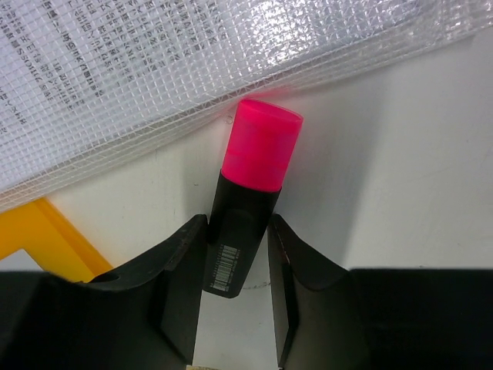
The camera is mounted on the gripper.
How wide does the marker measure? I need it in mm.
Answer:
26
